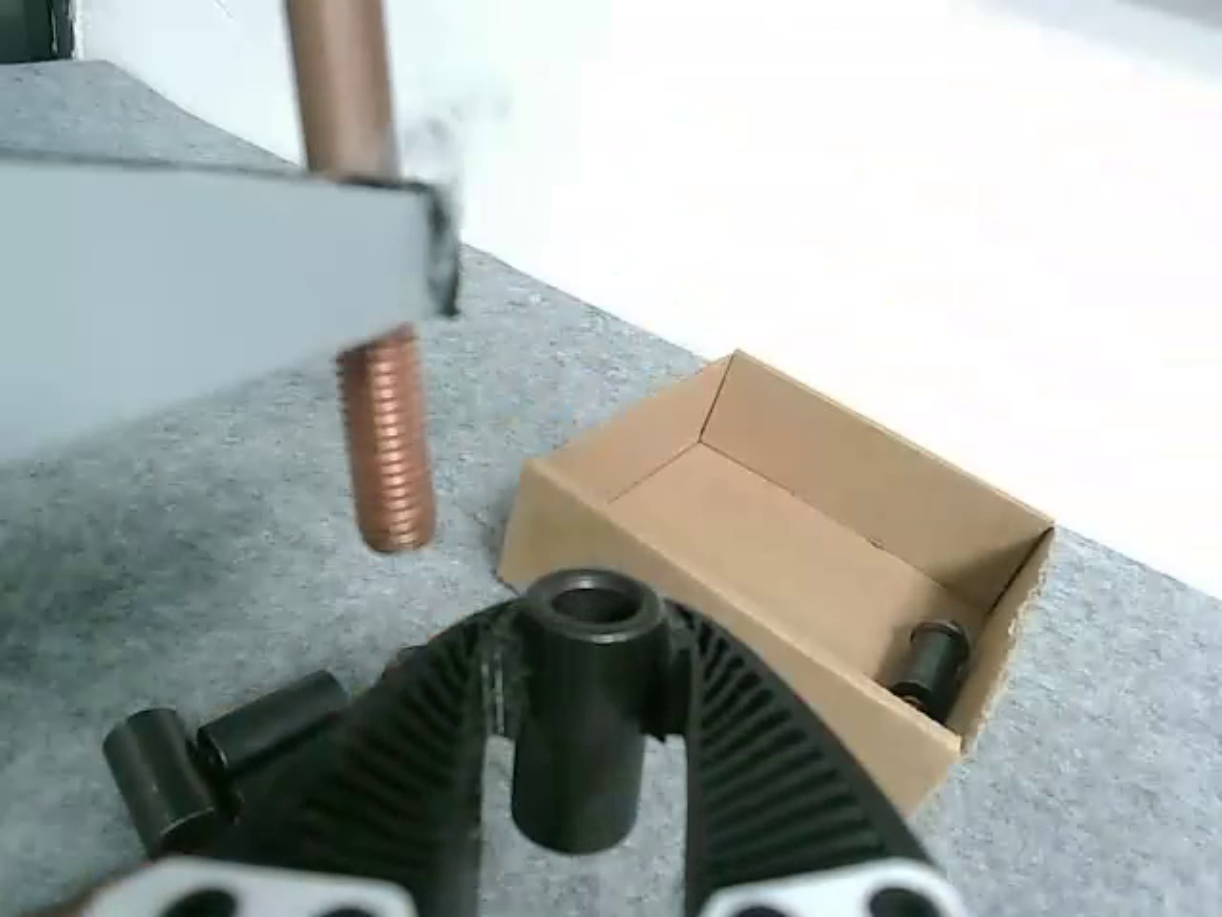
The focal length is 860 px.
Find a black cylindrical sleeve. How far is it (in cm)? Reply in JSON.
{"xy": [579, 675], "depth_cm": 10.8}
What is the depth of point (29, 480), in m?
0.282
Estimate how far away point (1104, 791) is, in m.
0.292
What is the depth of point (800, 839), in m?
0.081
